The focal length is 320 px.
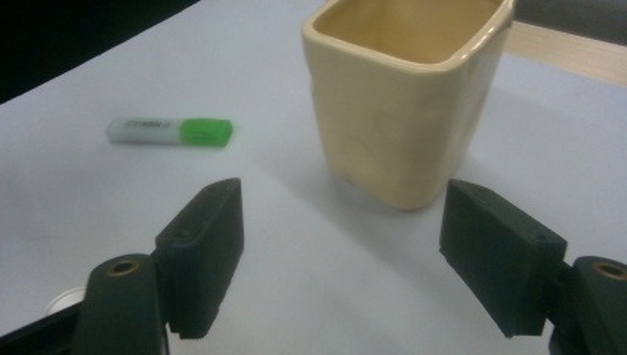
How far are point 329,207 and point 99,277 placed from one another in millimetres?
173

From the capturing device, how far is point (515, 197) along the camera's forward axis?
21.2 centimetres

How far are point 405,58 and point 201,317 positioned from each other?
0.659 ft

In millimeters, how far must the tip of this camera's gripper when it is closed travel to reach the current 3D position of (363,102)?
64

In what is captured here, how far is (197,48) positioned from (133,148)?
163 mm

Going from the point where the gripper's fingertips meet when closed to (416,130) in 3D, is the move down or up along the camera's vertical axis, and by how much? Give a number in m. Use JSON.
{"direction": "up", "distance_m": 0.028}

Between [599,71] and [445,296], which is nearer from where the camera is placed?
[445,296]

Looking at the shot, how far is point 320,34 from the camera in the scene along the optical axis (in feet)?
0.498

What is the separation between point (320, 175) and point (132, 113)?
0.707 ft

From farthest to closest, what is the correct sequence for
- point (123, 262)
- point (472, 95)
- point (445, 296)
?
point (445, 296) > point (472, 95) > point (123, 262)

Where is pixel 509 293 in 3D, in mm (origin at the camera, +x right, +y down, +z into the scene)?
(45, 26, 72)

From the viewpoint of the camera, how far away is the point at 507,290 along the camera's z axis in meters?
0.073

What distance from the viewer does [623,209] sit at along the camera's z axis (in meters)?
0.197

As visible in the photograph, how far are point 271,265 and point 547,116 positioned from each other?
9.42 inches

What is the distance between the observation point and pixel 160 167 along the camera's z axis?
0.272 metres

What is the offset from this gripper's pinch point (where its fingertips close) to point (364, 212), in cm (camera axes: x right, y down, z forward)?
(2.6, 1.7, 10.8)

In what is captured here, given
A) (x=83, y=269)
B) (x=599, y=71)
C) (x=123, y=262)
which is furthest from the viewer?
(x=599, y=71)

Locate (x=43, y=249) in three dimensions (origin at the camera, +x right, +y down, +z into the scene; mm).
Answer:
(-200, 53, 237)

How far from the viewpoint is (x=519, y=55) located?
33.0 centimetres

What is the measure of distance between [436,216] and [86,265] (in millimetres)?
243

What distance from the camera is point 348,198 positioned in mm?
228

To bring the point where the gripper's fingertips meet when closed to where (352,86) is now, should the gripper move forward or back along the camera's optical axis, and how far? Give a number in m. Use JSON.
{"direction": "forward", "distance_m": 0.041}

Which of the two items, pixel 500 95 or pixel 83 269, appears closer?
pixel 83 269

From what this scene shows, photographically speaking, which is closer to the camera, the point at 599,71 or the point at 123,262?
the point at 123,262

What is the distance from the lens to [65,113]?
340mm

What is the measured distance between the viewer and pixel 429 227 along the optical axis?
0.680ft

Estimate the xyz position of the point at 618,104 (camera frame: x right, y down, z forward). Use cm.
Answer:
(23.7, -5.7, 24.8)
